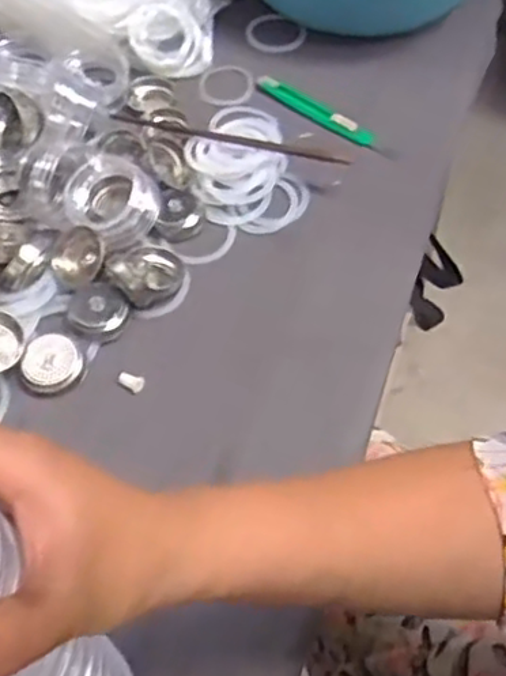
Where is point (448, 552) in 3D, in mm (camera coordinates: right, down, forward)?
(82, 88, 334)

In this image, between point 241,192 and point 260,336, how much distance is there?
12.4 centimetres

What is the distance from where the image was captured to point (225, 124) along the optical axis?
0.665 metres

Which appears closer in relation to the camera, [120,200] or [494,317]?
[120,200]

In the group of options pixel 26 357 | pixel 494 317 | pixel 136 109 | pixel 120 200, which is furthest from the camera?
pixel 494 317

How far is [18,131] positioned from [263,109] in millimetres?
214

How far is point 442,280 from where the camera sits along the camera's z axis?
0.910m

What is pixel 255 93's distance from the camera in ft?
2.283

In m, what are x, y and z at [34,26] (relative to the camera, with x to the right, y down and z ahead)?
(-0.197, -0.282, 0.693)

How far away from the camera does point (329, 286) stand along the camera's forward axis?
576 mm

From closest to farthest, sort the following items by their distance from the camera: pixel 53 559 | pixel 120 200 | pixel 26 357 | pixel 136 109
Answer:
pixel 53 559, pixel 26 357, pixel 120 200, pixel 136 109

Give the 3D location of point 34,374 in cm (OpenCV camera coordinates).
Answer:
(-14.6, 2.2, 54.6)

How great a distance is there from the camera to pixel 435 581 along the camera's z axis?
0.337 meters

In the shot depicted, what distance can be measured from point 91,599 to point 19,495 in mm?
39

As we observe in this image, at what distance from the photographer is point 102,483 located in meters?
0.286

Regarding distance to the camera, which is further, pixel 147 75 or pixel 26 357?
pixel 147 75

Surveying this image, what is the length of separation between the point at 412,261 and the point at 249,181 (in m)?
0.149

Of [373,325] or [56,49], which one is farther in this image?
[56,49]

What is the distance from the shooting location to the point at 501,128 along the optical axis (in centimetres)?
157.8

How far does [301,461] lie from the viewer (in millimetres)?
563

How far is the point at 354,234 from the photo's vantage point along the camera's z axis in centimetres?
59.8

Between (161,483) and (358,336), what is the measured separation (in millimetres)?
171

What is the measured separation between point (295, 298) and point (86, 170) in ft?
0.619
